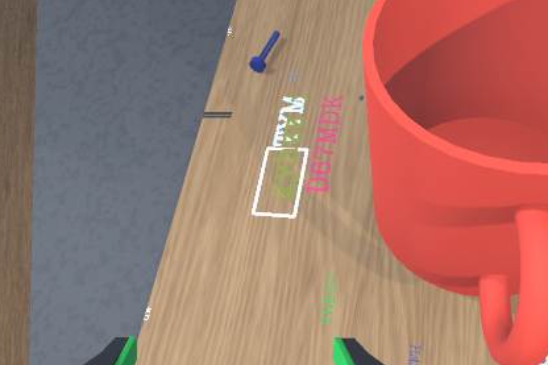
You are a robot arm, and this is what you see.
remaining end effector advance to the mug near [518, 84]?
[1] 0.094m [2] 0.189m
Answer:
[1] 0.094m
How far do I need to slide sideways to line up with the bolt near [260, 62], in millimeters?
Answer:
right by 14mm
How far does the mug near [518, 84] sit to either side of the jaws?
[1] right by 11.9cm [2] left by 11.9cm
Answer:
[1] right by 11.9cm
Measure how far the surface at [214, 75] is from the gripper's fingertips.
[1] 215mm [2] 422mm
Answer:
[1] 215mm
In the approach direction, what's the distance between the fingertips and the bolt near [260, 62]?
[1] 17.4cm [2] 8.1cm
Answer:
[1] 17.4cm
